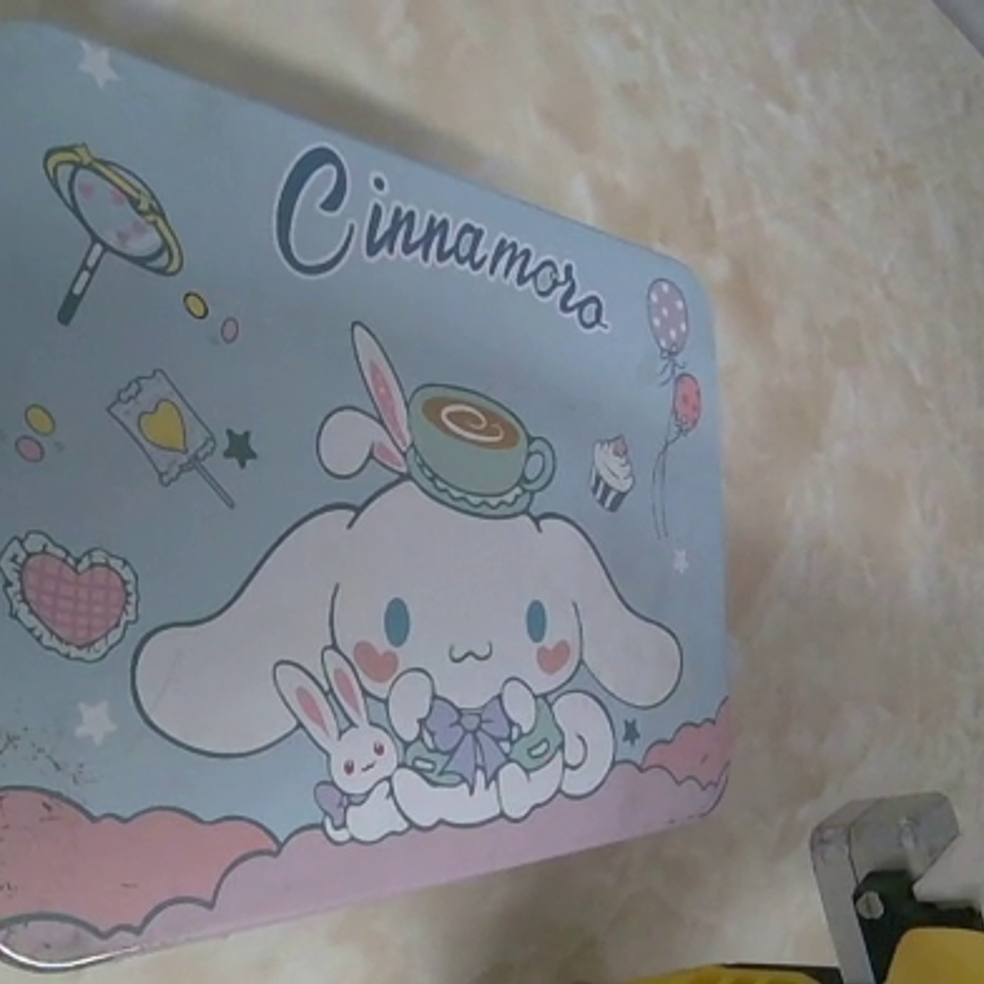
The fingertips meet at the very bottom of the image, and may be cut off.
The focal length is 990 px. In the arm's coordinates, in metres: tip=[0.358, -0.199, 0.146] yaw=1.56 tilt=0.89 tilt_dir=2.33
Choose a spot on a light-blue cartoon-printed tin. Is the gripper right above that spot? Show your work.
Light-blue cartoon-printed tin: pixel (289, 588)
Where the gripper would land: (123, 892)
Gap right in the picture ≈ 0.026 m
Gap up in the picture ≈ 0.044 m
Picture right, in the arm's axes = (cos(yaw), sin(yaw)) = (cos(1.56), sin(1.56)) = (0.011, 1.000)
Picture up, in the arm's axes = (-sin(yaw), cos(yaw)) = (-1.000, 0.011)
Move = gap right · picture right + gap up · picture up = 0.026 · (0.011, 1.000) + 0.044 · (-1.000, 0.011) = (-0.044, 0.026) m
Target = tip + move = (0.358, -0.199) + (-0.044, 0.026) = (0.314, -0.173) m
Length of the move = √((-0.044)² + 0.026²) = 0.051 m
Lined up (within 0.02 m)? 0.051 ≥ 0.02, so no
